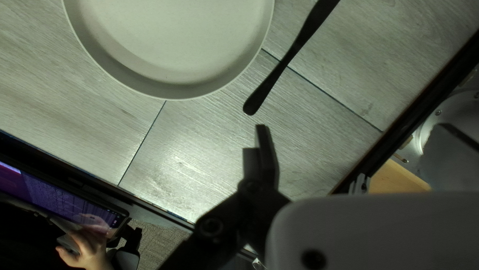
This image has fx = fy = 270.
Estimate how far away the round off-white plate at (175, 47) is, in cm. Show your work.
True size: about 22.2 cm
Edges: (85, 50), (259, 50)
Size in the image = 259 - 85 = 174 px
Distance = focal length * true size / size in the image = 270 * 22.2 / 174 = 34.4 cm
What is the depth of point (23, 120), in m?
0.402
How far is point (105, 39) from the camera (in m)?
0.355
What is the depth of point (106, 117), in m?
0.402
